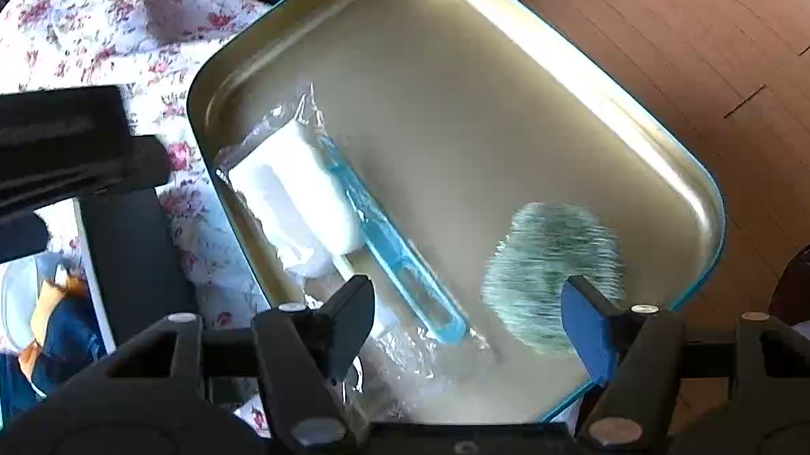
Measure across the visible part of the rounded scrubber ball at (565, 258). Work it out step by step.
Actual size ≈ 5.6 cm
Endpoints: (503, 322), (599, 224)
Size in the image = sqrt((599 - 503)^2 + (322 - 224)^2) = 137 px
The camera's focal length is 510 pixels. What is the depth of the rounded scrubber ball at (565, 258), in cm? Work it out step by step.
Distance = focal length * actual size / size in the image = 510 * 5.6 / 137 = 20.8 cm
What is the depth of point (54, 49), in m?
0.395
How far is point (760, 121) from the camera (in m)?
0.598
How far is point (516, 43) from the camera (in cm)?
28.6
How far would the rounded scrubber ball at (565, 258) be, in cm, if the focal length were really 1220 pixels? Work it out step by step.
Distance = focal length * actual size / size in the image = 1220 * 5.6 / 137 = 49.9 cm
